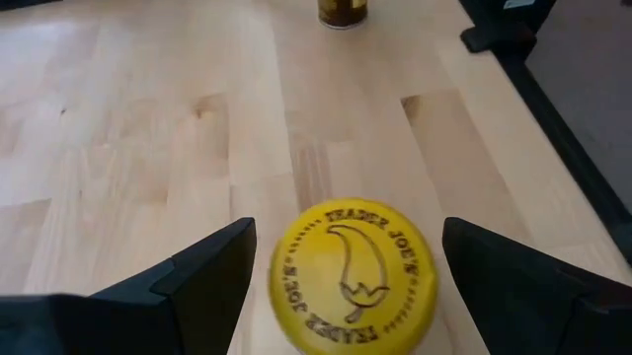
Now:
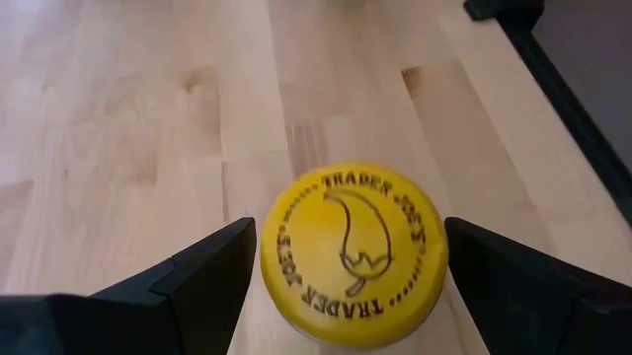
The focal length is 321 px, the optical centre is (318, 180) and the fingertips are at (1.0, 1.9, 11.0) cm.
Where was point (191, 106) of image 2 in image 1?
[201, 132]
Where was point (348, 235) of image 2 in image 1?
[348, 266]
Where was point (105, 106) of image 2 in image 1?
[118, 131]
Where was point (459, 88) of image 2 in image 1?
[457, 117]
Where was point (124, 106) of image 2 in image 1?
[137, 130]
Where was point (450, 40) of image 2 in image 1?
[448, 71]
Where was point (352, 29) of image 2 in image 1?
[355, 59]
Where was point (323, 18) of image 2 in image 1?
[327, 48]
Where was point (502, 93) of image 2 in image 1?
[498, 122]
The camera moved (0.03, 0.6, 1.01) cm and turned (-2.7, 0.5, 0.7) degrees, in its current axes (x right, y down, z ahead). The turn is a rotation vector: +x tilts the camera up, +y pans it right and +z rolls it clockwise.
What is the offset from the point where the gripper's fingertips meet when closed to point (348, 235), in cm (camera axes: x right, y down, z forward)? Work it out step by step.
In image 1: (348, 266)
Lens distortion: small
Corrected for the turn = (348, 266) rotated by (2.7, -0.5, -0.7) degrees = (346, 250)
Parallax in y = 250 - 235 = 15 px
Pixels from centre = 250 - 180 = 70 px
Depth = (focal length · move down - pixels from centre · move ahead) / parallax = (321 · 0.6 - 70 · 1.01) / 15 = (192.6 - 70.7) / 15 = 121.9 / 15 = 8.1 cm
Right of the camera = (x - centre x) · depth / focal length = (348 - 318) · 8.1 / 321 = 0.8 cm
Down from the camera = (y - centre y) · depth / focal length = (235 - 180) · 8.1 / 321 = 1.4 cm
Offset = (right, down, depth) - fingertips = (0.8, 1.4, 8.1) - (1.0, 1.9, 11.0) = (-0.2, -0.5, -2.9) cm
Between the fingers? maybe
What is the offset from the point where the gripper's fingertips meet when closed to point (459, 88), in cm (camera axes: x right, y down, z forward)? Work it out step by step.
In image 1: (457, 117)
Lens distortion: small
Corrected for the turn = (457, 117) rotated by (2.7, -0.5, -0.7) degrees = (454, 100)
Parallax in y = 100 - 88 = 12 px
Pixels from centre = 100 - 180 = -80 px
Depth = (focal length · move down - pixels from centre · move ahead) / parallax = (321 · 0.6 - (-80) · 1.01) / 12 = (192.6 - (-80.8)) / 12 = 273.4 / 12 = 22.8 cm
Right of the camera = (x - centre x) · depth / focal length = (459 - 318) · 22.8 / 321 = 10.0 cm
Down from the camera = (y - centre y) · depth / focal length = (88 - 180) · 22.8 / 321 = -6.5 cm
Offset = (right, down, depth) - fingertips = (10.0, -6.5, 22.8) - (1.0, 1.9, 11.0) = (9.0, -8.4, 11.8) cm
Between the fingers? no
